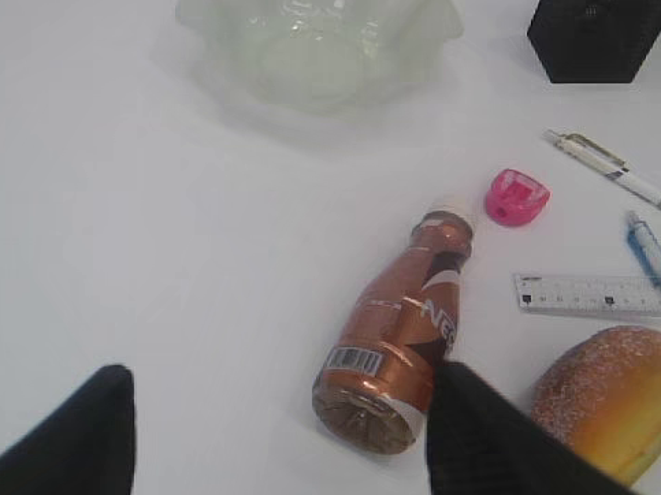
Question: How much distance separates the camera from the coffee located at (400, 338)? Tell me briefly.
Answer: Roughly 13.3 in from the viewpoint.

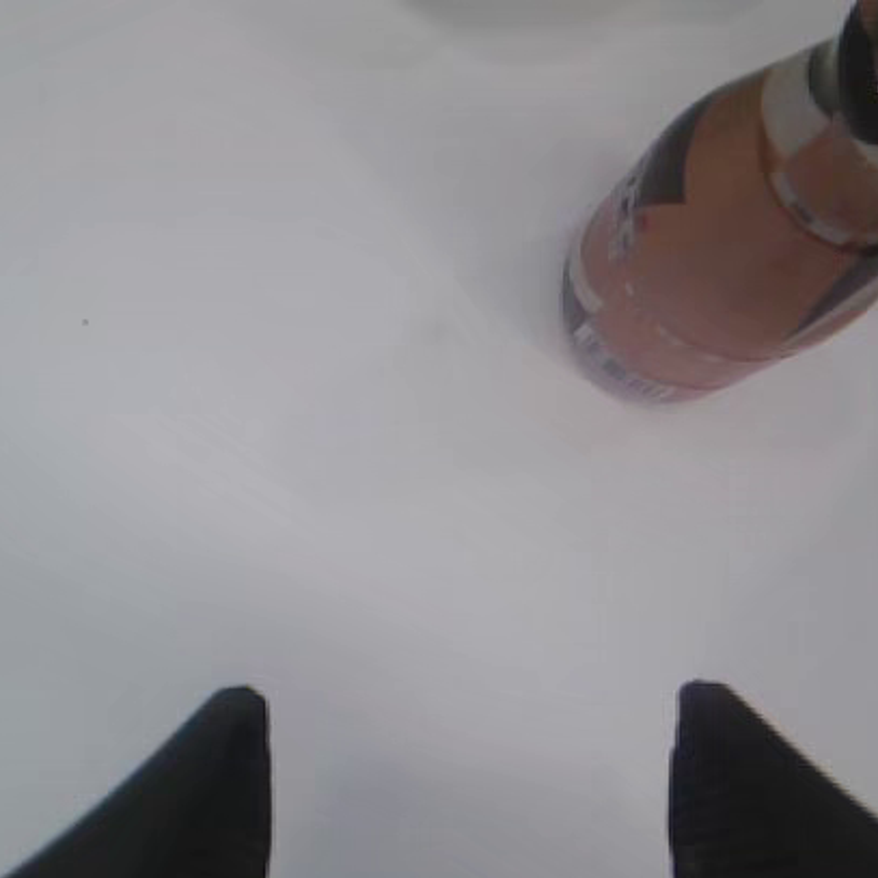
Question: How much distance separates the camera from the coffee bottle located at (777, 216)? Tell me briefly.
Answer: Roughly 7.3 in from the viewpoint.

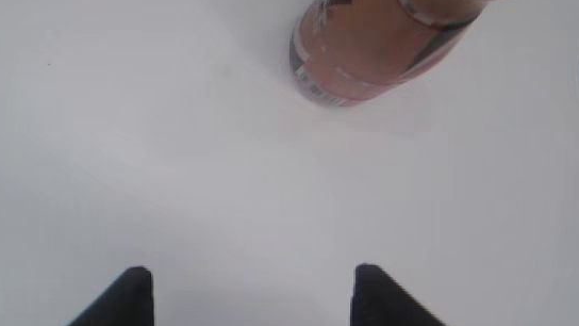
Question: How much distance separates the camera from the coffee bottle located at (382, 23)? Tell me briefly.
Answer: Roughly 7.5 in from the viewpoint.

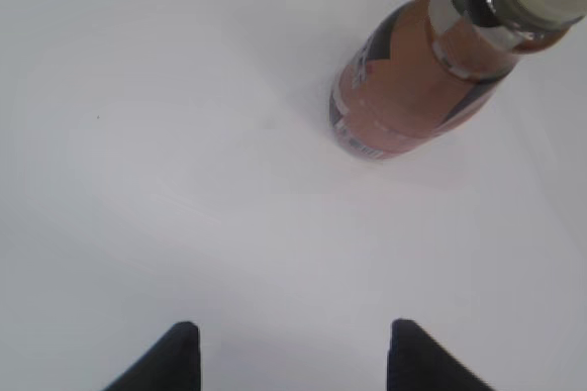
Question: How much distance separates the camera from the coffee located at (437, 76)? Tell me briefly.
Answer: Roughly 7.1 in from the viewpoint.

